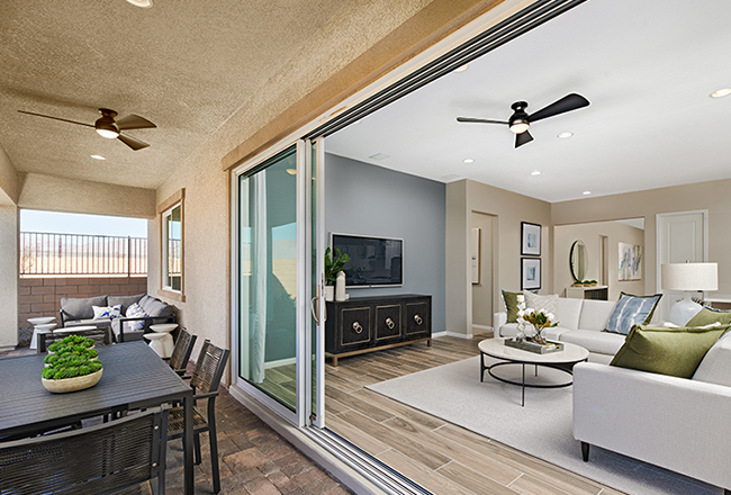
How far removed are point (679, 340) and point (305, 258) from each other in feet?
7.44

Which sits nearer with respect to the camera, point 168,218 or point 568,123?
point 568,123

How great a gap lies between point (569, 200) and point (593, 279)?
2.82 metres

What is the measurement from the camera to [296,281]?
265cm

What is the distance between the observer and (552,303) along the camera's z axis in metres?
5.08

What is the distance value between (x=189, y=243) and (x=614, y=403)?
445cm

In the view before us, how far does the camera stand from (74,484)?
114 centimetres

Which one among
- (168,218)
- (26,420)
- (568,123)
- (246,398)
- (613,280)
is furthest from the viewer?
(613,280)

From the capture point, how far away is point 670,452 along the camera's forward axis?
6.33 feet

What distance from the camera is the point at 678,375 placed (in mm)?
2105

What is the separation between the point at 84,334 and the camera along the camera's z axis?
10.3 ft

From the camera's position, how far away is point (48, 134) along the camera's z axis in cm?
400

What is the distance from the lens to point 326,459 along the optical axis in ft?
7.25

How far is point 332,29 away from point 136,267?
758 centimetres

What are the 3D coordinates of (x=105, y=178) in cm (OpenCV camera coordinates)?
(-410, -109, 601)

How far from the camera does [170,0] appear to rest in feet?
6.68

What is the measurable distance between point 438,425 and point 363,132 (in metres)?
2.96

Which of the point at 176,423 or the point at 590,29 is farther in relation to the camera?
the point at 590,29

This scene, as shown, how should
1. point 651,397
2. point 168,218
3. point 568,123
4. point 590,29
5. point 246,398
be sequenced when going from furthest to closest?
point 168,218
point 568,123
point 246,398
point 590,29
point 651,397

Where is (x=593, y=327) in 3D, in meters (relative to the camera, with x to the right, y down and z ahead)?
(2.83, 1.00, 4.73)

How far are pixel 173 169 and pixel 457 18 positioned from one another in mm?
5144

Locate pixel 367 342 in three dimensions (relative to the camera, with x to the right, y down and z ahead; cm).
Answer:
(2, 118, 475)
